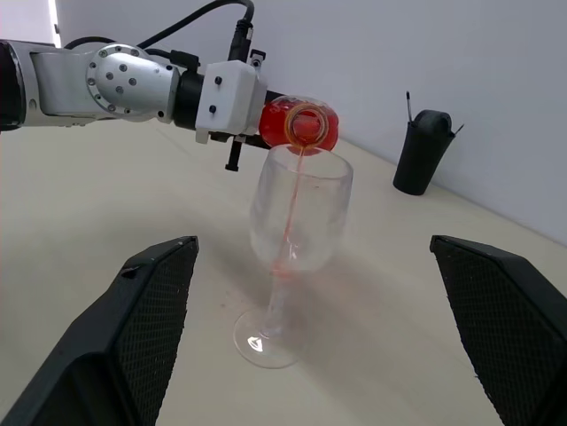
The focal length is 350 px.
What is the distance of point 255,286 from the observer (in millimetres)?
377

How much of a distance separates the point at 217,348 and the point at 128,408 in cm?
25.8

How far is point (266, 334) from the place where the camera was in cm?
32.5

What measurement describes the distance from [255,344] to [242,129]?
0.621 ft

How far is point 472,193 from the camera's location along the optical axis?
25.30 inches

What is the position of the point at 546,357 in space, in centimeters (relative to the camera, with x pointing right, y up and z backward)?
(4.7, -2.6, -6.1)

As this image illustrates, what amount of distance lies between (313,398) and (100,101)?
28.7 cm

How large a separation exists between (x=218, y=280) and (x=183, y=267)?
292mm

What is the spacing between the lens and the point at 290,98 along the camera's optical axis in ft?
0.867

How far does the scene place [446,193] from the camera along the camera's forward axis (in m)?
0.659

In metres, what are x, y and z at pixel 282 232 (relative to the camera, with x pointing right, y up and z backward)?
(0.001, -0.014, -0.247)

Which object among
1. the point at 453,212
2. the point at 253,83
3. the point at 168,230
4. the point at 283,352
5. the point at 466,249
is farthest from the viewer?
the point at 453,212

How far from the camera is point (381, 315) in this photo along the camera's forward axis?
366 mm

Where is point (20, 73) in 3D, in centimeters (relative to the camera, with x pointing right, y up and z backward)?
(-19.1, 10.2, -25.5)

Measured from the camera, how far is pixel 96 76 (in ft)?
0.859

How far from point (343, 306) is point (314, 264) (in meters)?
0.133

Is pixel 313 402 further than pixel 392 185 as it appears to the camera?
No

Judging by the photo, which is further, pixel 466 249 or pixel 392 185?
pixel 392 185

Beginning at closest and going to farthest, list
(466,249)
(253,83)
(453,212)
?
(466,249) < (253,83) < (453,212)

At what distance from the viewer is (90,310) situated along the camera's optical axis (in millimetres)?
66

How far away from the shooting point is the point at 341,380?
293mm

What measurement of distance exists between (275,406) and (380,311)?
157 millimetres
